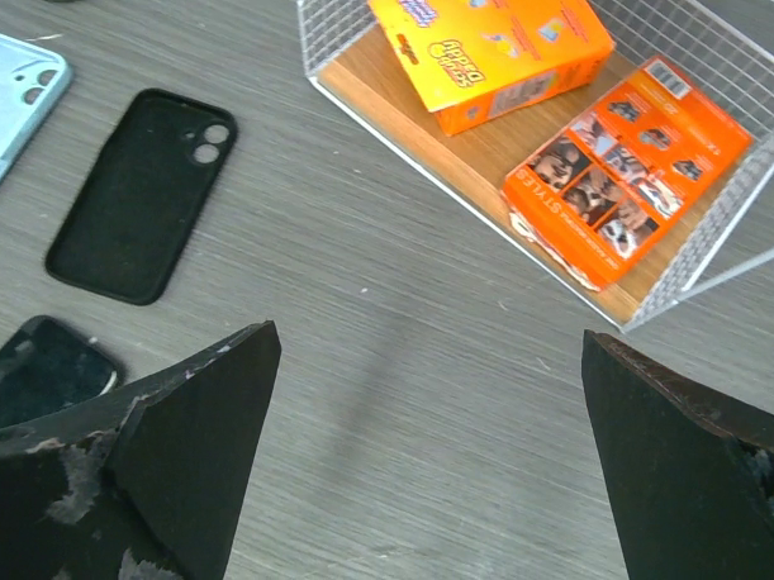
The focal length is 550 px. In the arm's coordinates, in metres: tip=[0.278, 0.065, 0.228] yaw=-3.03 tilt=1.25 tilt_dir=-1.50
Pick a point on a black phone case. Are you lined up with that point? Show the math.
Black phone case: at (133, 213)
Spot straight below the gripper: (396, 424)
Gap right in the picture ≈ -0.182 m
Gap up in the picture ≈ 0.134 m
Picture right, in the arm's axes = (cos(yaw), sin(yaw)) = (cos(-3.03), sin(-3.03)) = (-0.994, -0.111)
Picture up, in the arm's axes = (-sin(yaw), cos(yaw)) = (0.111, -0.994)
Move = gap right × picture right + gap up × picture up = -0.182 × (-0.994, -0.111) + 0.134 × (0.111, -0.994) = (0.196, -0.113) m
Target = tip + move = (0.278, 0.065) + (0.196, -0.113) = (0.474, -0.048) m
Length of the move = √(0.196² + (-0.113)²) = 0.226 m
Lined up (within 0.02 m)? 0.226 ≥ 0.02, so no
